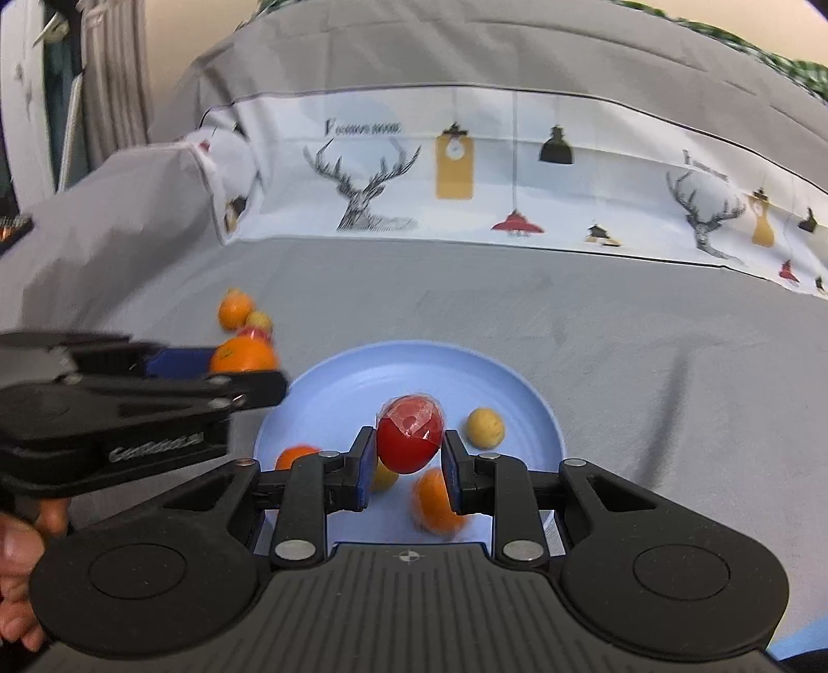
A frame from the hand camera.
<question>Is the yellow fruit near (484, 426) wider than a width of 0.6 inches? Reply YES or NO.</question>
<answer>YES</answer>
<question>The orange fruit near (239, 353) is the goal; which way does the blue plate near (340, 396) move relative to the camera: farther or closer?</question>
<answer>closer</answer>
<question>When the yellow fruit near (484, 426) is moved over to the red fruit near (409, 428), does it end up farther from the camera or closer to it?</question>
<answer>closer</answer>
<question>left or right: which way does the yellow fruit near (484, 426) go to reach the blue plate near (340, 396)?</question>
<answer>left</answer>
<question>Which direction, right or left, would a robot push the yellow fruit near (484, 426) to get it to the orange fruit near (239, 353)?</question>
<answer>left</answer>
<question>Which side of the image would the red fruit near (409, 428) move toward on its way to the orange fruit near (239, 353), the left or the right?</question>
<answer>left</answer>
